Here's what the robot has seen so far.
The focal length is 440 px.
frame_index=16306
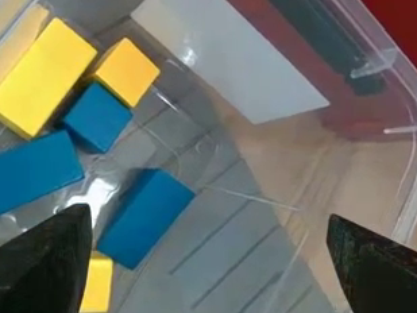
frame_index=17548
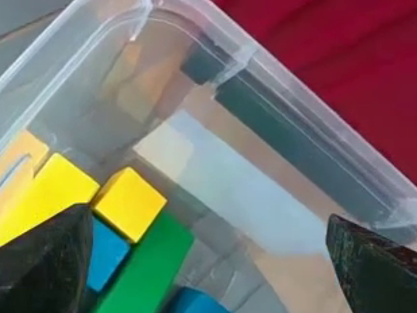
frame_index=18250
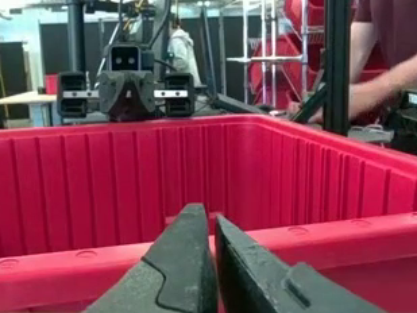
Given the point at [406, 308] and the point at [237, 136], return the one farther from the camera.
point at [237, 136]
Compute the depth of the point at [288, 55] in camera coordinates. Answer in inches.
96
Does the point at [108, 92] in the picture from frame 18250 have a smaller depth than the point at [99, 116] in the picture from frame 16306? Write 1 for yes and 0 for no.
0
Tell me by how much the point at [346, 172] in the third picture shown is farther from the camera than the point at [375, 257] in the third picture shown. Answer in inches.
7
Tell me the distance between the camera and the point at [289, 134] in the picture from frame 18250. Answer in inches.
19
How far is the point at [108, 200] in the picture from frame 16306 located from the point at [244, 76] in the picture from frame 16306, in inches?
5
